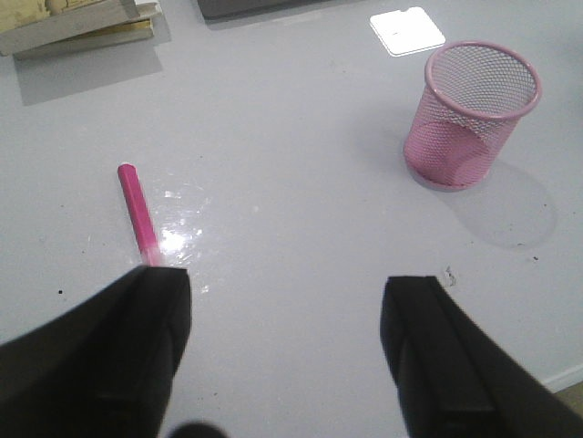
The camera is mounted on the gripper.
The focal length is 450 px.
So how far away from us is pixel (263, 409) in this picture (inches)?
~12.3in
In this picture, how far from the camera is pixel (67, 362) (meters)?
~0.074m
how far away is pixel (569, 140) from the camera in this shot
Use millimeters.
~446mm
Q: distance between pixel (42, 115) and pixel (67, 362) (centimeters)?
~46.4cm
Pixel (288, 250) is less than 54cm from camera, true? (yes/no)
Yes
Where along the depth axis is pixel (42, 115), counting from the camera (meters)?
~0.466m
